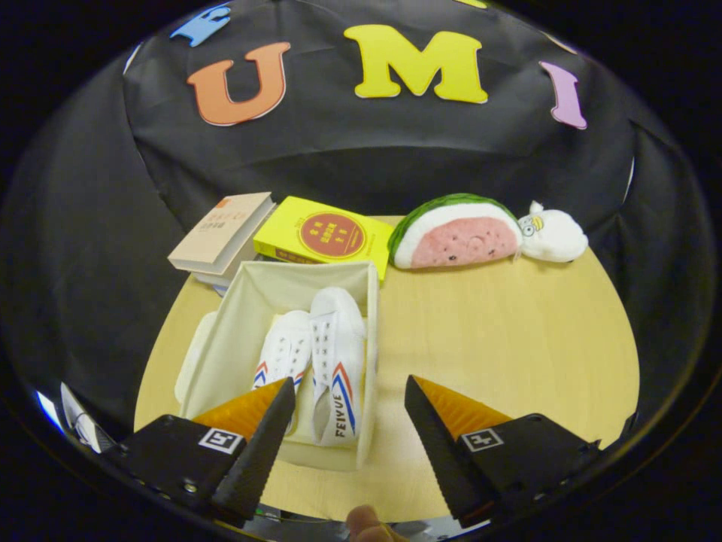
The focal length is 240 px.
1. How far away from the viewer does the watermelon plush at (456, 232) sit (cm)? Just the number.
41.1
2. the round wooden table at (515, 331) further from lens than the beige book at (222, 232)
No.
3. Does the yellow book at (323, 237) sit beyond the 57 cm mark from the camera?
No.
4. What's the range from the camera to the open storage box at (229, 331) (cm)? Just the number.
27.2
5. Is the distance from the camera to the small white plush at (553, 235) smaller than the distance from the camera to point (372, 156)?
Yes.
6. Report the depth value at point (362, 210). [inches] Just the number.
27.2
